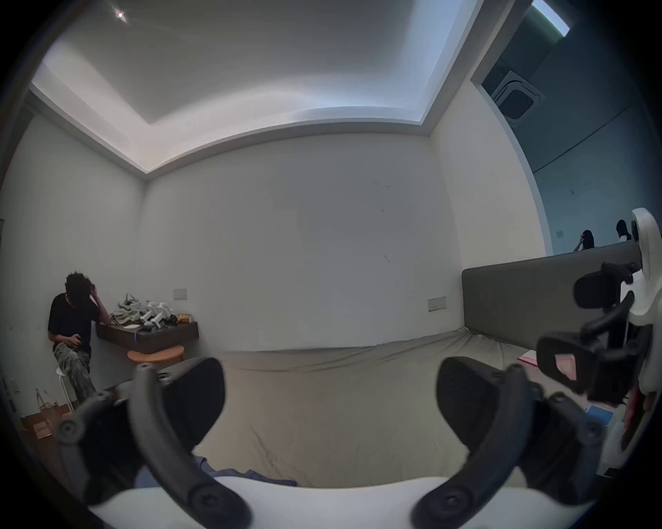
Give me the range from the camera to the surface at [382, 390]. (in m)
approximately 0.75 meters
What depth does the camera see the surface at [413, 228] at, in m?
approximately 1.47 meters
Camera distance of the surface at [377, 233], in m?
approximately 1.46 meters
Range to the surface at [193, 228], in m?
approximately 1.48 meters
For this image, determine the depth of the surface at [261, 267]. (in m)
approximately 1.44 meters
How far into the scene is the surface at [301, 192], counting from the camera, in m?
approximately 1.50 meters
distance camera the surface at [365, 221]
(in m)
approximately 1.47 meters
